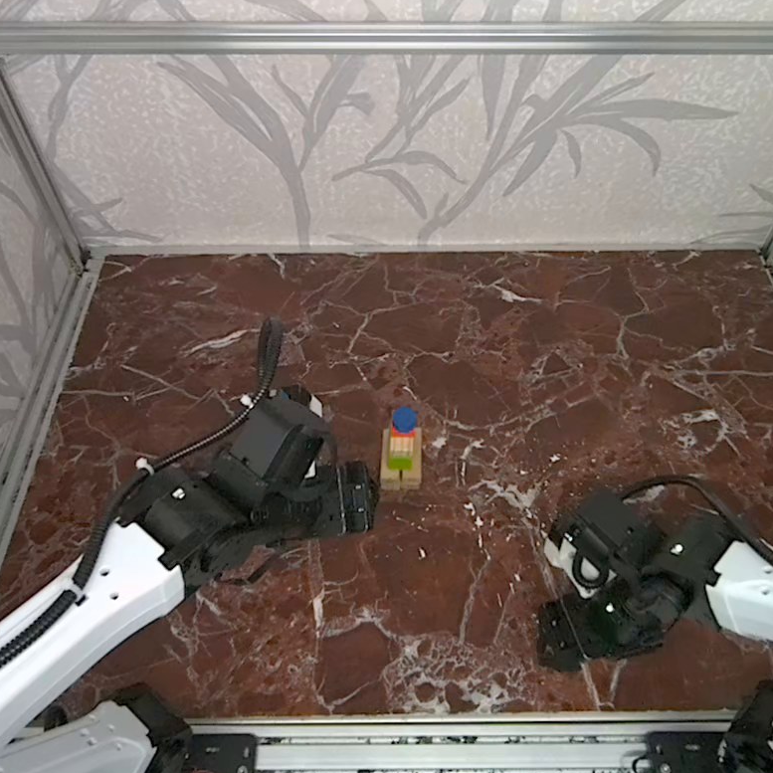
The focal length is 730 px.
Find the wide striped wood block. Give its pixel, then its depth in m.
(402, 446), 0.922 m
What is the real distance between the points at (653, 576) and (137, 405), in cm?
73.4
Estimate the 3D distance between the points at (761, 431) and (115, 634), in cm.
88.3
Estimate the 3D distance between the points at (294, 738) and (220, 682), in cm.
10.2
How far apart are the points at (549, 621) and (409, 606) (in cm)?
19.0
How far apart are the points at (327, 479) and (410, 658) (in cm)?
28.6
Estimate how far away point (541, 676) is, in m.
0.818
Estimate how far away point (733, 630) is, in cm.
57.8
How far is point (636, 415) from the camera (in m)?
1.038
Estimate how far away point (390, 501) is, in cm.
95.4
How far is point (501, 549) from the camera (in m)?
0.912
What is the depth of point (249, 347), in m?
1.114
